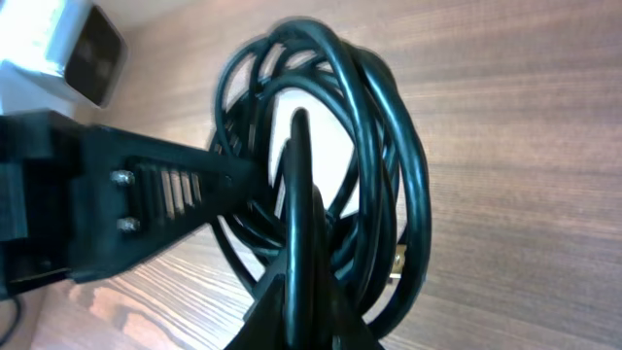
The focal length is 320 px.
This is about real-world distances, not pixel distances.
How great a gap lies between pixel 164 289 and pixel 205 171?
0.449m

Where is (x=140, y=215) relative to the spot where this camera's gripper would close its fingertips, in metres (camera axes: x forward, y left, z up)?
(0.039, 0.071, 0.017)

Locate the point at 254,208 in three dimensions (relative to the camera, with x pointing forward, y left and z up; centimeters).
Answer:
(16.0, 2.7, -1.7)

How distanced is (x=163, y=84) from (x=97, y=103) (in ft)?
1.785

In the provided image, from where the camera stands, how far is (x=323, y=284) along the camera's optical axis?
8.0cm

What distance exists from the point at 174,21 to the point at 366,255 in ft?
2.469

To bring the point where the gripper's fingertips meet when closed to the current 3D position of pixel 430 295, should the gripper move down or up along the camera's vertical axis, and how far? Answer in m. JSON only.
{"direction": "down", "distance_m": 0.086}

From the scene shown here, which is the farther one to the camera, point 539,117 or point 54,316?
point 54,316

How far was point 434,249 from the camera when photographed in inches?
12.60

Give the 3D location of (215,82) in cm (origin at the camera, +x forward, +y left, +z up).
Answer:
(56.4, 16.6, 16.5)

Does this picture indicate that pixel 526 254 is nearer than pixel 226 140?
No

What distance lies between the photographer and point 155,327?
19.81 inches

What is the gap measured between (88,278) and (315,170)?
31.0cm

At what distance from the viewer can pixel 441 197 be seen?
1.076ft

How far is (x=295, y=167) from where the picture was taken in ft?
0.262

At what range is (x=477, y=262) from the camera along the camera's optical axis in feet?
0.979

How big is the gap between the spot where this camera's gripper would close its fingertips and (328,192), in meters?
0.303

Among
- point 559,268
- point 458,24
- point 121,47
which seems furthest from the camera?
point 458,24

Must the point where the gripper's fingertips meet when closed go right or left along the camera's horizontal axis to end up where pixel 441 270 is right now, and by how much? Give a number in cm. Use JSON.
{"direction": "right", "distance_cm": 13.3}

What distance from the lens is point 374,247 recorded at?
0.324ft

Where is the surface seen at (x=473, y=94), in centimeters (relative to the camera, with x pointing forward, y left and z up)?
(33.3, -17.6, 8.4)

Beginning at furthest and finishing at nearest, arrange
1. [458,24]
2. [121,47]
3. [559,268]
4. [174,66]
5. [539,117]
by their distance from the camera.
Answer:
[174,66], [458,24], [539,117], [559,268], [121,47]

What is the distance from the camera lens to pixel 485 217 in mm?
303

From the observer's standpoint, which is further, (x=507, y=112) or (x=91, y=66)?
(x=507, y=112)

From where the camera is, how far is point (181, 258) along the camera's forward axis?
1.665 feet

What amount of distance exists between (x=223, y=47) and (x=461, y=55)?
408 millimetres

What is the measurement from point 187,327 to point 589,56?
584 mm
